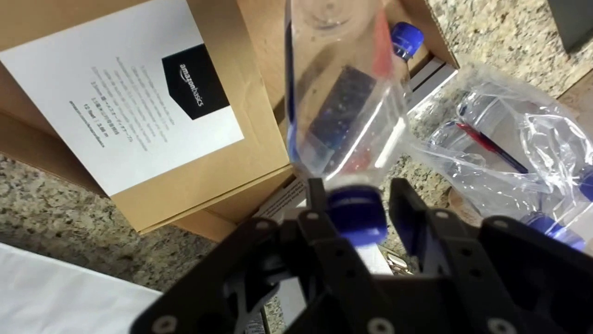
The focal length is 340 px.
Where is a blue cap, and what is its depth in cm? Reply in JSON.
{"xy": [356, 217], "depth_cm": 15.1}
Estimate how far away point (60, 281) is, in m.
0.325
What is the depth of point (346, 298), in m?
0.078
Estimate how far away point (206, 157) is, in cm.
30.4
